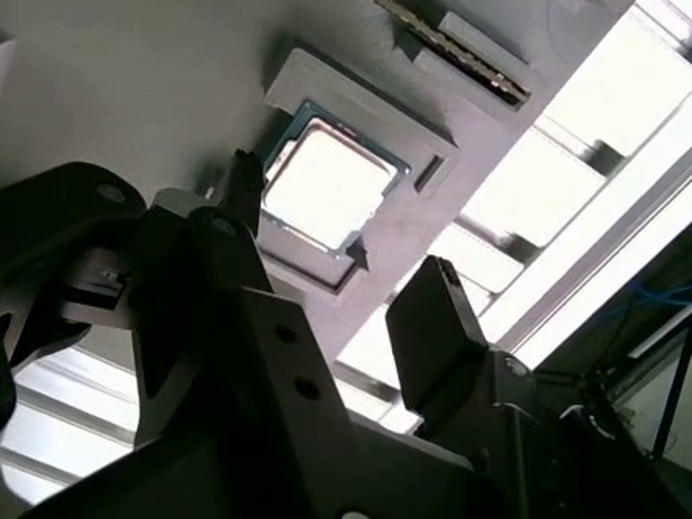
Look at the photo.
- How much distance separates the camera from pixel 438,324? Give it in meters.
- ~0.142 metres
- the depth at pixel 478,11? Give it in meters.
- ~0.175 metres
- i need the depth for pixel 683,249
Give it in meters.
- ~1.243 metres
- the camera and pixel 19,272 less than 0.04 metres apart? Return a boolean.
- false
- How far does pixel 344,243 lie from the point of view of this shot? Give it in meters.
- ~0.196 metres
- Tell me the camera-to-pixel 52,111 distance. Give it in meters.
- ~0.179 metres
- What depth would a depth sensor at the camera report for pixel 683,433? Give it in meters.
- ~1.341 metres
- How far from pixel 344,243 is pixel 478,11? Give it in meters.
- ~0.076 metres
